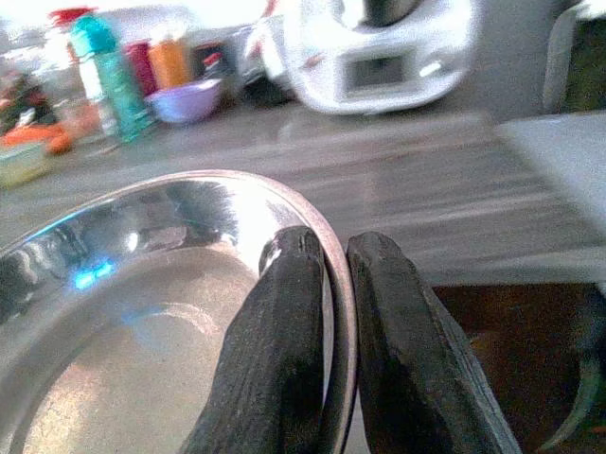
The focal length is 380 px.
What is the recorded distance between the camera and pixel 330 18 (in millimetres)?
608

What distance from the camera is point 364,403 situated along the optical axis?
0.070 m

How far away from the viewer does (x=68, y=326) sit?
6.53 inches

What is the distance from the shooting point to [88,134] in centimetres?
63.2

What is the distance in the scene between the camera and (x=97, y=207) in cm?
17.1

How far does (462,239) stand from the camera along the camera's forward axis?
0.268m

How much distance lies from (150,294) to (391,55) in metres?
0.528

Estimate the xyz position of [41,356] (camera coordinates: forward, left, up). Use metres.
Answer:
(0.157, 0.109, -0.057)

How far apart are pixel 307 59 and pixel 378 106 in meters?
0.144

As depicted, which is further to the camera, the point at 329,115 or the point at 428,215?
the point at 329,115

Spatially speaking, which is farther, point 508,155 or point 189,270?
point 508,155

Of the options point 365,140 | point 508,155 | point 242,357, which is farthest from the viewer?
point 365,140

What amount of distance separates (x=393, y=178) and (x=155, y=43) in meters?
0.678

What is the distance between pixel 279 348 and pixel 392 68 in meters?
0.578

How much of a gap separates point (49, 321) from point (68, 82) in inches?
22.67

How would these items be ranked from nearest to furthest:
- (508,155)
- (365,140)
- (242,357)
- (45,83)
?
(242,357) → (508,155) → (365,140) → (45,83)

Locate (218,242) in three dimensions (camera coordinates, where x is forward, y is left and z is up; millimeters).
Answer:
(165, 37, -10)

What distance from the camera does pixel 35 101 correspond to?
0.847 meters

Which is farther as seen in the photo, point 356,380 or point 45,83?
point 45,83

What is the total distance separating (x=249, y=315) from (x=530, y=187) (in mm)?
323

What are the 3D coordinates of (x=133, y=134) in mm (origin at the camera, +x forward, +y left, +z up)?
(717, 321, 161)

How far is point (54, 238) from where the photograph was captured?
0.562 feet

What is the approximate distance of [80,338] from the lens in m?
0.161
